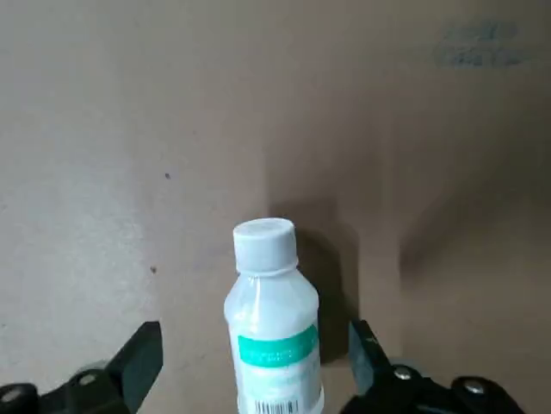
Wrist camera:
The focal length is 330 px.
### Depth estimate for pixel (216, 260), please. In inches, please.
~7.3 inches

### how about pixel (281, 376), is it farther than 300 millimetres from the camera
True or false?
False

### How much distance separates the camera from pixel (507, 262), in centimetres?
~16.6 centimetres

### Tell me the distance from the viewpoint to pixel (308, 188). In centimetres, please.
~16.9 centimetres

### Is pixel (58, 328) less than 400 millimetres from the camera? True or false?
True

